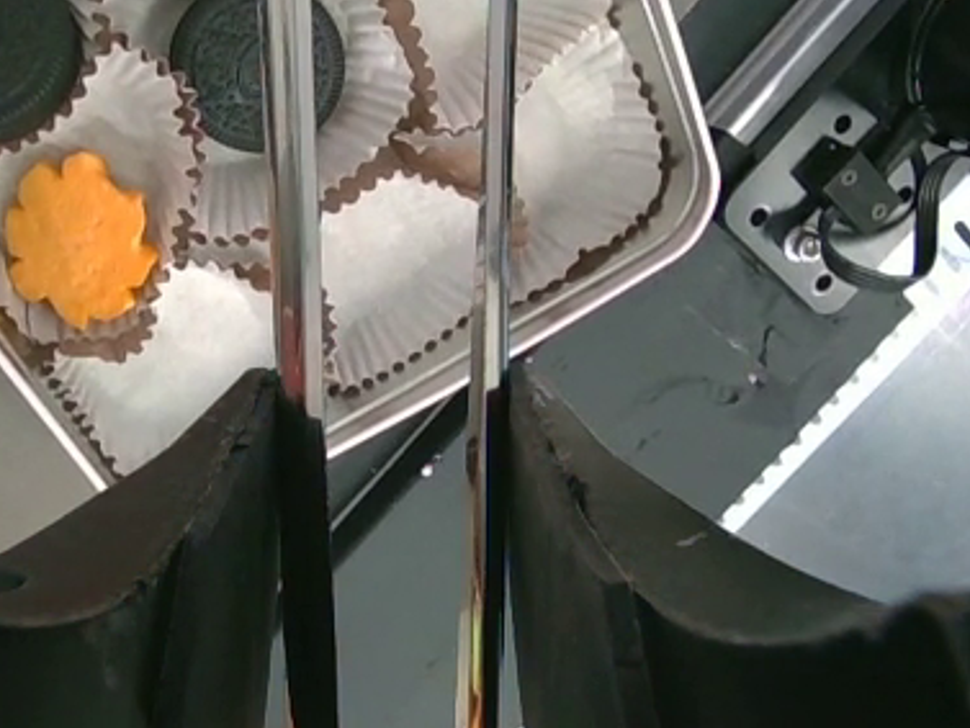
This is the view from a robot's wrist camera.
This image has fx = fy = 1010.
Input: If the camera pans steadily, which direction, left or right, keeps the orange flower cookie in view the longest?
Output: Left
Input: If this photo were printed as a transparency, would the tin at column 683, row 173 appear on the right or left when viewed face-up?
Output: Right
